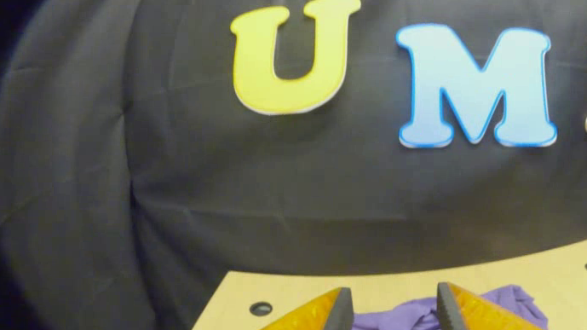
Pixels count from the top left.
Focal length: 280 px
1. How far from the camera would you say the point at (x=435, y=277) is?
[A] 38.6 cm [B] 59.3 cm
B
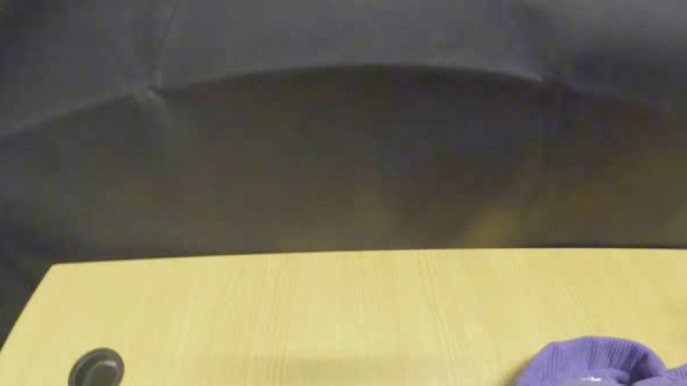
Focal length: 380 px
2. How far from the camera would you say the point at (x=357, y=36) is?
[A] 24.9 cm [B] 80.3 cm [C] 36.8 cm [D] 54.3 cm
A
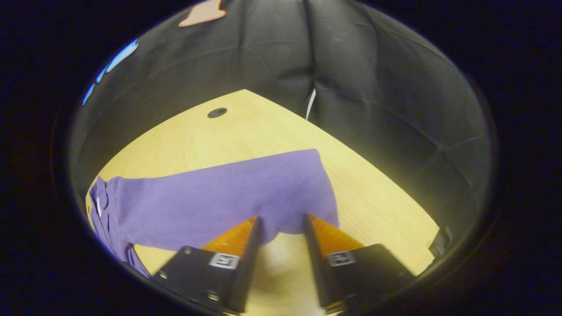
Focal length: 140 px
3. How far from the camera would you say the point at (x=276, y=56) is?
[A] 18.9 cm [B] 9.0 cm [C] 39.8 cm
C
